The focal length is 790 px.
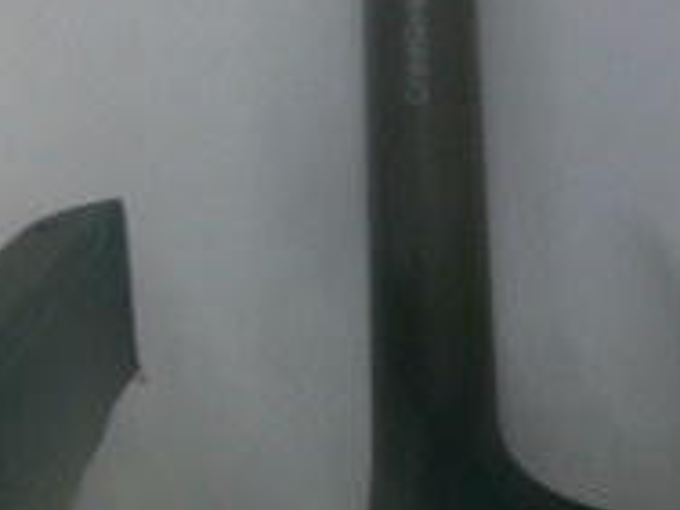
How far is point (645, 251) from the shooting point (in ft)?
0.41

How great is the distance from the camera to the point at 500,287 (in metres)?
0.13

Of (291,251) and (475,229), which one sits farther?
(291,251)

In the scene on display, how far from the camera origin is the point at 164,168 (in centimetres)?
14.5

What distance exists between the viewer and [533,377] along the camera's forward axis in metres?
0.12

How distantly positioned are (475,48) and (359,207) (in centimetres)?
4.1

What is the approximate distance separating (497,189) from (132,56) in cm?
7.5

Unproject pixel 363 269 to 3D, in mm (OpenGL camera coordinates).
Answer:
(4, -2, -134)

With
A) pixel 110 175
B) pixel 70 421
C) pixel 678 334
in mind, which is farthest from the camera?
pixel 110 175

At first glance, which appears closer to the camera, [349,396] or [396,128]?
[396,128]

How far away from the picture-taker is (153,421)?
13.8 cm

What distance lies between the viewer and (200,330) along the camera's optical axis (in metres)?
0.14

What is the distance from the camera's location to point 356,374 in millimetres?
131

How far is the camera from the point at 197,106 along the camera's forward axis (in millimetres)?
146

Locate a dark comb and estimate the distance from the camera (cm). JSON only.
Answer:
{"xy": [428, 207], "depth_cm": 9.5}

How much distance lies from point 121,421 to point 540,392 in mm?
71

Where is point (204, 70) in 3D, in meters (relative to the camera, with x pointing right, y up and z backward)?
(-0.026, 0.035, -0.147)

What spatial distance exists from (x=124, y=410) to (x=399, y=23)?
8.3cm
